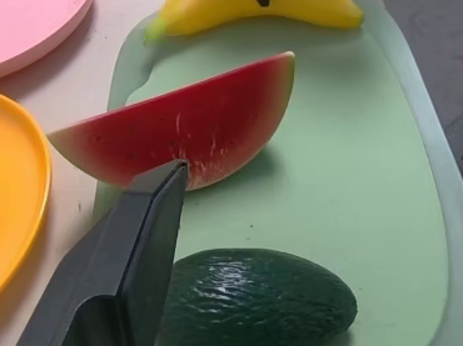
Would an on-camera flash light the banana more strongly than the red watermelon wedge?
no
If a lamp at the camera lit two equally pale objects, which would get more light, the banana or the avocado?
the avocado
